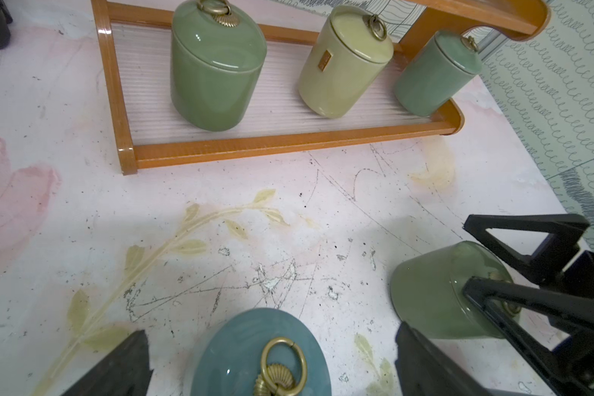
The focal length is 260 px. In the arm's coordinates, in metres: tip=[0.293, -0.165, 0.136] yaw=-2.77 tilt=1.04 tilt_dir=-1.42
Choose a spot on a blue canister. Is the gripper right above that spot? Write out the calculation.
Blue canister: at (258, 378)
Where the gripper would land: (248, 348)
Gap right in the picture ≈ 0.004 m
Gap up in the picture ≈ -0.011 m
Picture right, in the arm's axes = (cos(yaw), sin(yaw)) = (cos(-2.77), sin(-2.77)) = (-0.932, -0.363)
Picture up, in the arm's axes = (-sin(yaw), cos(yaw)) = (0.363, -0.932)
Move = gap right × picture right + gap up × picture up = 0.004 × (-0.932, -0.363) + (-0.011) × (0.363, -0.932) = (-0.008, 0.009) m
Goal = tip + move = (0.293, -0.165) + (-0.008, 0.009) = (0.285, -0.156) m
Length of the move = √((-0.008)² + 0.009²) = 0.012 m
Lined up (within 0.02 m)? 0.012 < 0.02, so yes
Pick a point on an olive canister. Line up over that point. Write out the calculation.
Olive canister: at (217, 44)
Where the gripper would land: (248, 348)
Gap right in the picture ≈ -0.038 m
Gap up in the picture ≈ 0.182 m
Picture right, in the arm's axes = (cos(yaw), sin(yaw)) = (cos(-2.77), sin(-2.77)) = (-0.932, -0.363)
Picture up, in the arm's axes = (-sin(yaw), cos(yaw)) = (0.363, -0.932)
Move = gap right × picture right + gap up × picture up = -0.038 × (-0.932, -0.363) + 0.182 × (0.363, -0.932) = (0.101, -0.156) m
Goal = tip + move = (0.293, -0.165) + (0.101, -0.156) = (0.394, -0.321) m
Length of the move = √(0.101² + (-0.156)²) = 0.186 m
Lined up to begin with (within 0.02 m)? 0.186 ≥ 0.02, so no
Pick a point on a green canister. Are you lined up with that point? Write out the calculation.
Green canister: at (446, 63)
Where the gripper would land: (248, 348)
Gap right in the picture ≈ 0.250 m
Gap up in the picture ≈ 0.310 m
Picture right, in the arm's axes = (cos(yaw), sin(yaw)) = (cos(-2.77), sin(-2.77)) = (-0.932, -0.363)
Picture up, in the arm's axes = (-sin(yaw), cos(yaw)) = (0.363, -0.932)
Move = gap right × picture right + gap up × picture up = 0.250 × (-0.932, -0.363) + 0.310 × (0.363, -0.932) = (-0.120, -0.380) m
Goal = tip + move = (0.293, -0.165) + (-0.120, -0.380) = (0.173, -0.545) m
Length of the move = √((-0.120)² + (-0.380)²) = 0.398 m
Lined up (within 0.02 m)? 0.398 ≥ 0.02, so no
